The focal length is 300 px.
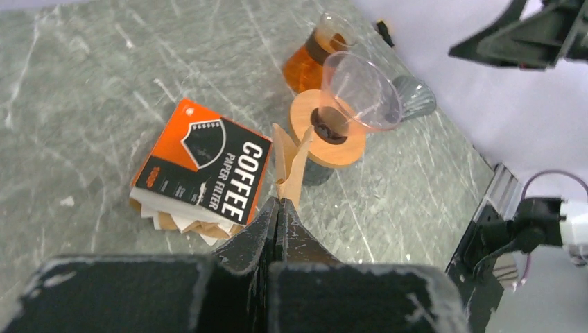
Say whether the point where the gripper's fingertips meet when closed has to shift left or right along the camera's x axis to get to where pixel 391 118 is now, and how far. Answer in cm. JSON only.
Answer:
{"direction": "right", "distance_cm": 12.3}

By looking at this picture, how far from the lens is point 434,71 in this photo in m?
0.81

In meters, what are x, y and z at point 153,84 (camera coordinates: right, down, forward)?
(-0.205, -0.123, 0.438)

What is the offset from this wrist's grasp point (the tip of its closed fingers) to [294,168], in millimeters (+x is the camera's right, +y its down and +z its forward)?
(7, -18, 0)

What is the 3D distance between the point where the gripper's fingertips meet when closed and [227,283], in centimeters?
10.8

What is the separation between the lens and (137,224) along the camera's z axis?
13.89 inches

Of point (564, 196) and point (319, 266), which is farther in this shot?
point (564, 196)

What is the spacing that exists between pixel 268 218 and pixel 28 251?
327 millimetres

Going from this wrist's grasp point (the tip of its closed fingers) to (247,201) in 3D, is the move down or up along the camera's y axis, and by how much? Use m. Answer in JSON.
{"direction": "down", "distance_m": 0.023}

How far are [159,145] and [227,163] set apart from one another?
0.08 meters

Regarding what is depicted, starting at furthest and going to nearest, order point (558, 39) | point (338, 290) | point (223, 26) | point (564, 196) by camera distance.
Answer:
1. point (564, 196)
2. point (223, 26)
3. point (558, 39)
4. point (338, 290)

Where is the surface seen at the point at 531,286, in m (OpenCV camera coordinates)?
(0.513, 0.253, 0.637)

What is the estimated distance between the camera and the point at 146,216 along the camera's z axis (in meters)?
0.34

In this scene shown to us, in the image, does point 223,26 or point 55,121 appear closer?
point 55,121

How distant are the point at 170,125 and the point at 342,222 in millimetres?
296

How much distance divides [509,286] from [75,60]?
2.804 feet

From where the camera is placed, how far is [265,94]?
529 millimetres

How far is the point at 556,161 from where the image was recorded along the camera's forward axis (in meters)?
0.73

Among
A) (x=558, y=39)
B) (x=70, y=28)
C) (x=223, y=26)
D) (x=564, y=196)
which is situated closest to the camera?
(x=558, y=39)

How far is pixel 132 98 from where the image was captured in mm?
414

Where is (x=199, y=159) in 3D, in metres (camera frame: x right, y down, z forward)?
(-0.113, -0.010, 0.360)

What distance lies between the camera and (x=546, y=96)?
679 mm

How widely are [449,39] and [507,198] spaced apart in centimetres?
42.8

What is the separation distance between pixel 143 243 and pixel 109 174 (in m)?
0.10

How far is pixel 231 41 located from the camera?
0.55 m

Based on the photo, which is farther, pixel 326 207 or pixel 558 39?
pixel 326 207

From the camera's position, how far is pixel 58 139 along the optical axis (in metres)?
0.35
